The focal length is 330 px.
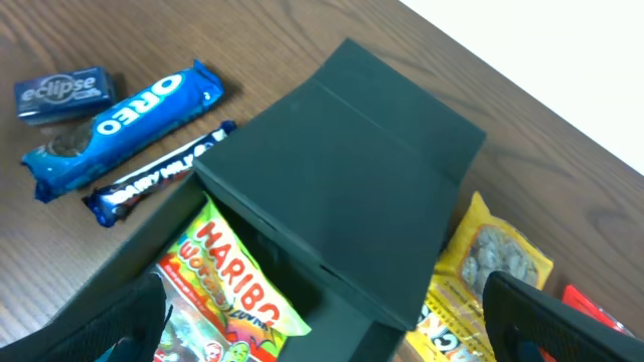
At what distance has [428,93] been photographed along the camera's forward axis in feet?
1.265

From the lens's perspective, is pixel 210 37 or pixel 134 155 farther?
pixel 210 37

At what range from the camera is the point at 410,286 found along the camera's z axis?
0.246 meters

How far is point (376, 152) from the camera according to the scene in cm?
33.1

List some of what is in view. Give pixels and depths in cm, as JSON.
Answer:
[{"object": "Haribo bag", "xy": [226, 286], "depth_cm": 28.1}, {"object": "lid", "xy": [351, 151], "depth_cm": 31.5}]

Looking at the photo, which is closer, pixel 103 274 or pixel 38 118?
pixel 103 274

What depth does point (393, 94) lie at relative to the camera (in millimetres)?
377

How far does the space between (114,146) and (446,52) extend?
15.12 inches

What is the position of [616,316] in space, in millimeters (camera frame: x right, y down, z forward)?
(307, 141, 334)

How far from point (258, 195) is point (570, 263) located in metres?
0.338

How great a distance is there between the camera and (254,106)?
1.148 ft

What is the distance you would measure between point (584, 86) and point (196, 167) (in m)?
0.440

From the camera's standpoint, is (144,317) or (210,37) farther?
(210,37)

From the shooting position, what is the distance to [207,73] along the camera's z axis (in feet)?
1.054

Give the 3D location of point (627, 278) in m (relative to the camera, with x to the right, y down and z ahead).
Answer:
(0.332, 0.106, 0.349)

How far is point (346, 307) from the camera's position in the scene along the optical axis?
0.984 feet

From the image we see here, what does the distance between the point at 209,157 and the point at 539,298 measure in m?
0.221

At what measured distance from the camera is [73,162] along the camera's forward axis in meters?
0.270
